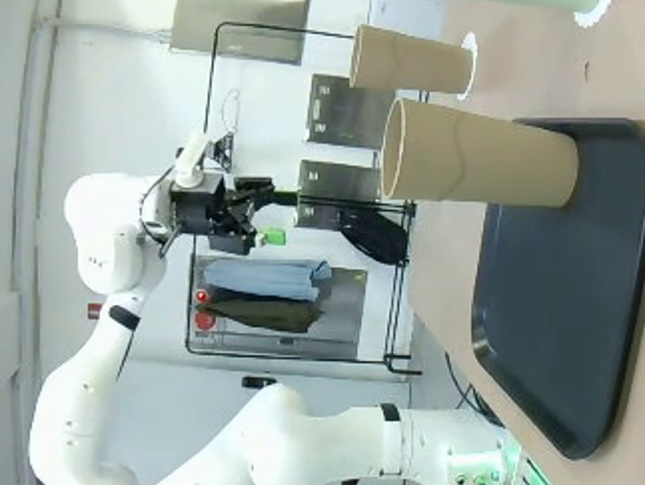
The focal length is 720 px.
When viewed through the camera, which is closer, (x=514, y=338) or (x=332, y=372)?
(x=514, y=338)

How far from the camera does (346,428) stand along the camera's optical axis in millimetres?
1019

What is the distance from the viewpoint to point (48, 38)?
3995 millimetres

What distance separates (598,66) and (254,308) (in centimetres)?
368.0

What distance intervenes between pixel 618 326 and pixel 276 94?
3919 mm

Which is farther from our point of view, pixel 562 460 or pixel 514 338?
pixel 514 338

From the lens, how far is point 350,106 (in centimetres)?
425.8

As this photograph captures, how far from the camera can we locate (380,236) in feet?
13.95

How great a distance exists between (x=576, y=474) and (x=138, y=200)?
2.274ft

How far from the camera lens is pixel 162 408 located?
441.7 cm

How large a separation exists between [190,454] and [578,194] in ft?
13.92

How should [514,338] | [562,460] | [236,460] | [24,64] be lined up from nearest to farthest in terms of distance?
[562,460]
[514,338]
[236,460]
[24,64]

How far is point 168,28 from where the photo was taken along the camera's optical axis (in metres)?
4.19

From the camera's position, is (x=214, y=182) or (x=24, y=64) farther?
(x=24, y=64)

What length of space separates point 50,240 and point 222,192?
3608mm

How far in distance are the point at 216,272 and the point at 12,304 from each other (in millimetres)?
1232

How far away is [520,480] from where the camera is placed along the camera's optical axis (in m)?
0.95

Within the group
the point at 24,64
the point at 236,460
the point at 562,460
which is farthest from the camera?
the point at 24,64

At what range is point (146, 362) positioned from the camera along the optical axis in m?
4.38

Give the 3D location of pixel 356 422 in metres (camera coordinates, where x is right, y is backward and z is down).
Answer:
(0.047, -1.033, 0.261)

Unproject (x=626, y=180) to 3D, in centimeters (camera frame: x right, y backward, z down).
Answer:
(22.0, -49.6, -4.8)

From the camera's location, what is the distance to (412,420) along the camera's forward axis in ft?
3.44

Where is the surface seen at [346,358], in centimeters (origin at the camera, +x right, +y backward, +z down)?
(14.4, -444.2, 71.4)
